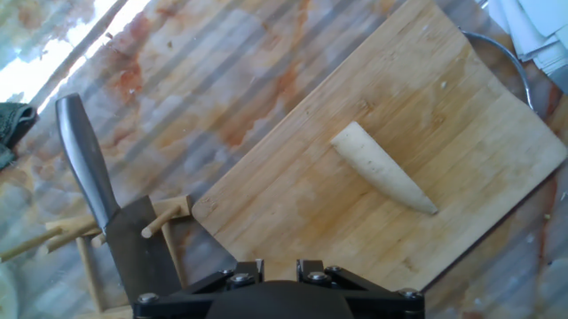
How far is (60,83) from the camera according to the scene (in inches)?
17.29

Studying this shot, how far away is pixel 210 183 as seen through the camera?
448 millimetres

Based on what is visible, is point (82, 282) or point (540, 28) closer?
point (540, 28)

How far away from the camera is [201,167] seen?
44.6 cm

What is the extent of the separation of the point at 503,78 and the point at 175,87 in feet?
1.165

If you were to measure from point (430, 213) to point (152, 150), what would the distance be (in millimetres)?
310

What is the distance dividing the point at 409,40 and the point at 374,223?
19.6 cm

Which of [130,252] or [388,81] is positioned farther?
[388,81]

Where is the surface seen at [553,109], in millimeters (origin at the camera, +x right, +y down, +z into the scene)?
(289, -51, 436)

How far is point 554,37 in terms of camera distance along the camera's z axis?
0.420 metres

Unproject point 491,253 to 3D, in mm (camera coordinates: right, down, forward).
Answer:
(229, 110, 452)

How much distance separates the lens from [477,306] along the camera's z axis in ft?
1.500

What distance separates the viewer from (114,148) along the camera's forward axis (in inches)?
17.53

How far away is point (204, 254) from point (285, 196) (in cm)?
11.7

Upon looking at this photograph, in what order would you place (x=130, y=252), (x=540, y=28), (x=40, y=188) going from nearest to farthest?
1. (x=130, y=252)
2. (x=540, y=28)
3. (x=40, y=188)

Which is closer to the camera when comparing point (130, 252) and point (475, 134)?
point (130, 252)

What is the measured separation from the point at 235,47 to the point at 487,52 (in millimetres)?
270

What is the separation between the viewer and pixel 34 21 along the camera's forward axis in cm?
43.3

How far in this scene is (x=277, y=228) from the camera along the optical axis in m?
0.434

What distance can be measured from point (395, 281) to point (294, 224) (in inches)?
4.98

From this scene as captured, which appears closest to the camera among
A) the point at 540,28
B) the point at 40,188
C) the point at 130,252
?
the point at 130,252

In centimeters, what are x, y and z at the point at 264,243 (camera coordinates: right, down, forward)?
(-2.5, 9.5, 43.6)

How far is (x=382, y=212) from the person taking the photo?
431 mm
